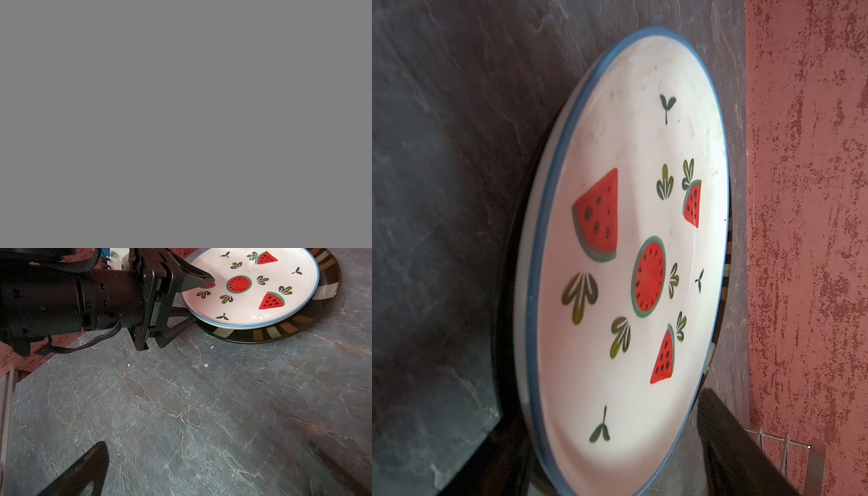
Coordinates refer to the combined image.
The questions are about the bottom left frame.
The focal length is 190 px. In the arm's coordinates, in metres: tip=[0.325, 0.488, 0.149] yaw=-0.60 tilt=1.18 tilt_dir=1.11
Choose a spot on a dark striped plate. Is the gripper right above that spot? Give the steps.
Dark striped plate: at (323, 274)
Going straight down, the gripper lands at: (239, 482)
Offset right in the picture ≈ 0.155 m
Offset up in the picture ≈ 0.221 m
Picture right, in the arm's axes = (cos(yaw), sin(yaw)) = (cos(-0.60), sin(-0.60)) = (0.825, -0.565)
Picture up, in the arm's axes = (-sin(yaw), cos(yaw)) = (0.565, 0.825)
Move = offset right × picture right + offset up × picture up = 0.155 × (0.825, -0.565) + 0.221 × (0.565, 0.825) = (0.253, 0.095) m
Target = tip + move = (0.325, 0.488) + (0.253, 0.095) = (0.578, 0.583) m
Length of the move = √(0.253² + 0.095²) = 0.270 m
Lined up (within 0.02 m)? 0.270 ≥ 0.02, so no
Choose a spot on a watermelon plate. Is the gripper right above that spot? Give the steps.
Watermelon plate: at (252, 280)
Going straight down, the gripper lands at: (239, 482)
Offset right in the picture ≈ 0.061 m
Offset up in the picture ≈ 0.248 m
Picture right, in the arm's axes = (cos(yaw), sin(yaw)) = (cos(-0.60), sin(-0.60)) = (0.825, -0.565)
Picture up, in the arm's axes = (-sin(yaw), cos(yaw)) = (0.565, 0.825)
Move = offset right × picture right + offset up × picture up = 0.061 × (0.825, -0.565) + 0.248 × (0.565, 0.825) = (0.190, 0.170) m
Target = tip + move = (0.325, 0.488) + (0.190, 0.170) = (0.515, 0.658) m
Length of the move = √(0.190² + 0.170²) = 0.255 m
Lined up (within 0.02 m)? 0.255 ≥ 0.02, so no
